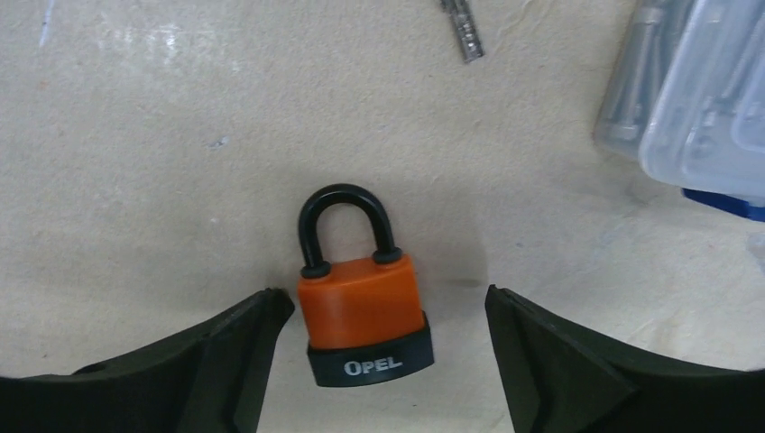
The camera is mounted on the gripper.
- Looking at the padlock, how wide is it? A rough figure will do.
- 40 mm
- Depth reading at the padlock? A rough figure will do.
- 137 mm
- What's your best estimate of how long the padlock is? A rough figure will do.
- 72 mm
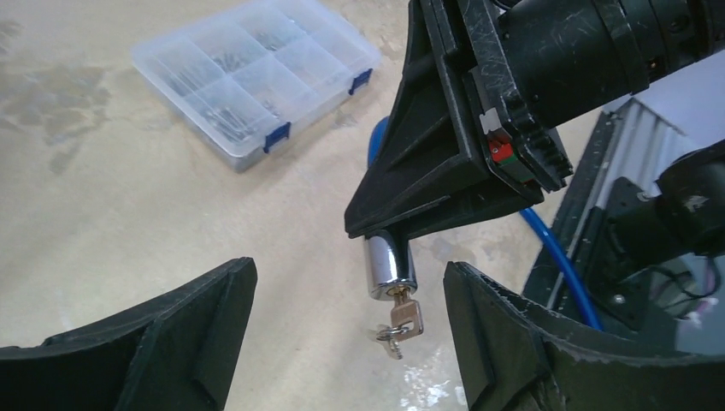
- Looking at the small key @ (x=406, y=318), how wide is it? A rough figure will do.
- 14 mm
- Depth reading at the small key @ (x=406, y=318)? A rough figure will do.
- 169 mm
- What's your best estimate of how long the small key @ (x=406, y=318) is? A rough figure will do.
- 23 mm
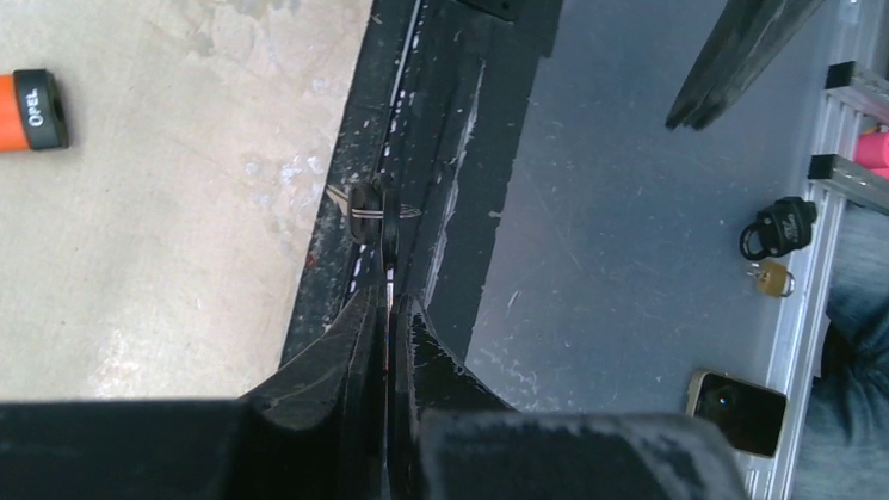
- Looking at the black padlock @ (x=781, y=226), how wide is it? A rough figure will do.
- 53 mm
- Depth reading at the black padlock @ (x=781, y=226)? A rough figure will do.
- 553 mm
